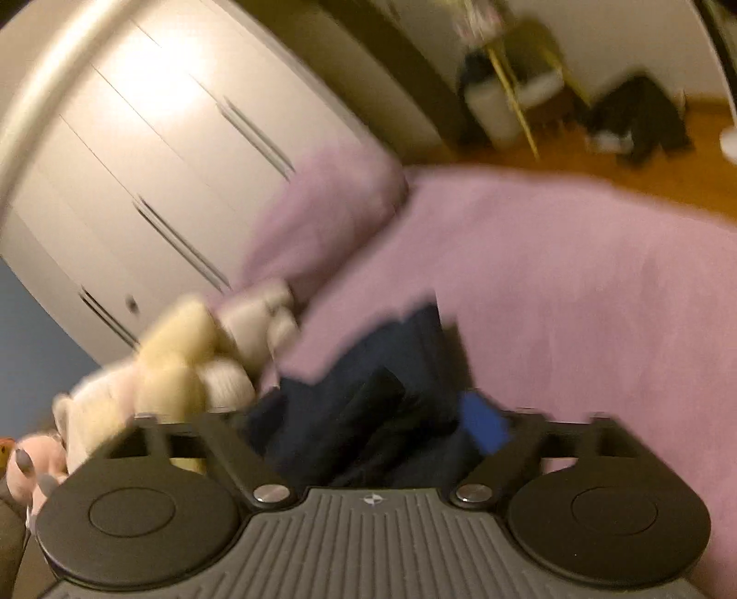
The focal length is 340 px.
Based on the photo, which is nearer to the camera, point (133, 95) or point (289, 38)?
point (133, 95)

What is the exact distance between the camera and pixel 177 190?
1.732 metres

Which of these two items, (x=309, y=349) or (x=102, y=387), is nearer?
(x=309, y=349)

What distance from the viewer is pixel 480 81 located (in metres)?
1.691

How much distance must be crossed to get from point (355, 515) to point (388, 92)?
3.836m

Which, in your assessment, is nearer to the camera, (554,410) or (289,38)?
(554,410)

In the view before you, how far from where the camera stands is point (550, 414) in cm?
20.7

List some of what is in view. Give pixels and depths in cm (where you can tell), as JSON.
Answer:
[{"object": "purple pillow", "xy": [332, 217], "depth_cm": 68.3}, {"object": "wooden floor", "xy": [702, 178]}]

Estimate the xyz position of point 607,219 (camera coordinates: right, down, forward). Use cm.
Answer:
(23.3, -9.2, 27.4)

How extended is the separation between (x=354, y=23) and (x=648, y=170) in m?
3.103

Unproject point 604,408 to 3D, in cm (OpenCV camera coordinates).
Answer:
(14.8, 6.2, 17.7)

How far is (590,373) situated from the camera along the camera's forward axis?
0.202 metres

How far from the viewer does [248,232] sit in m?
1.933

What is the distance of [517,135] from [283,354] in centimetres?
191.1

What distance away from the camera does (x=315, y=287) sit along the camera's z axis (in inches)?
28.50

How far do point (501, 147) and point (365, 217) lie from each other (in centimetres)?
176.9

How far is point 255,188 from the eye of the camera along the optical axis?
1.847m

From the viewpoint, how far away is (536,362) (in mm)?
244
